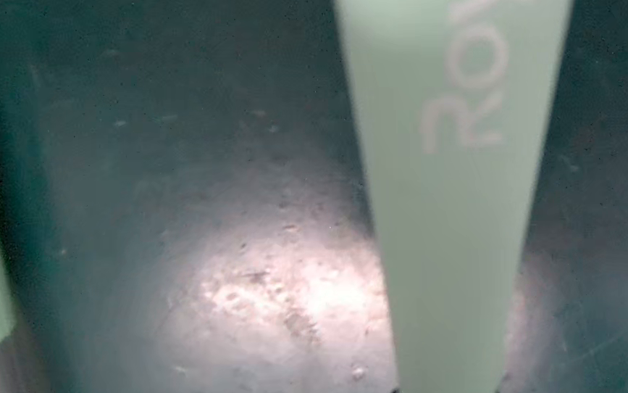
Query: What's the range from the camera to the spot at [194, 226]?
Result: 11.4 centimeters.
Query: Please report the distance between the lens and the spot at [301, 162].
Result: 10.2 centimeters.
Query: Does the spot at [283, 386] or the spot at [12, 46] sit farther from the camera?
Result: The spot at [283, 386].
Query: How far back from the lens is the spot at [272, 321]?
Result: 11.9 centimeters.
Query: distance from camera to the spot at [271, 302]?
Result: 11.7 centimeters.
